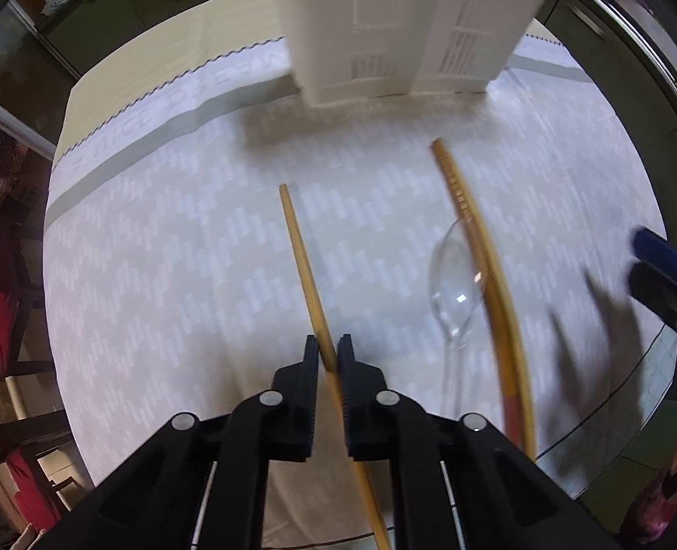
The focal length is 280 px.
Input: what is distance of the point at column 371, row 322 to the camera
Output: 0.131 metres
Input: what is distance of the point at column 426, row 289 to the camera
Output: 0.133 metres
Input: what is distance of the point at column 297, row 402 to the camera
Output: 0.080 metres
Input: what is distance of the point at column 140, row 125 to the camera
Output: 0.151 metres
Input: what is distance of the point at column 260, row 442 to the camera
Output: 0.062 metres
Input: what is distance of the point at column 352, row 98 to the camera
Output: 0.146 metres
